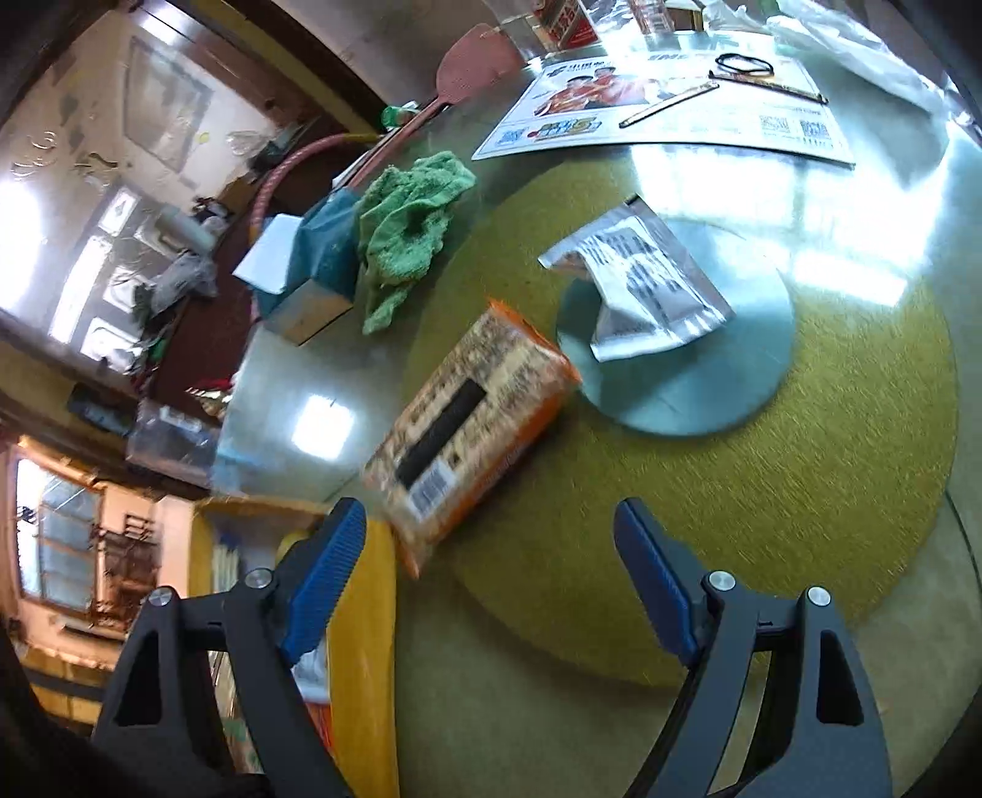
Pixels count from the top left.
If you stuck a marker halfway between the orange snack pack and the silver foil packet seen at x=639, y=289, which side of the marker would the silver foil packet seen at x=639, y=289 be on, left or right?
Options: right | left
Answer: right
To group a napkin with the round disc, which side of the photo, left or right, should it be placed on?
Options: right | left
Answer: right
Suppose the orange snack pack and the round disc swapped spots. In the image, which side of the round disc would the orange snack pack then be on: left or right?
Options: left | right
Answer: right
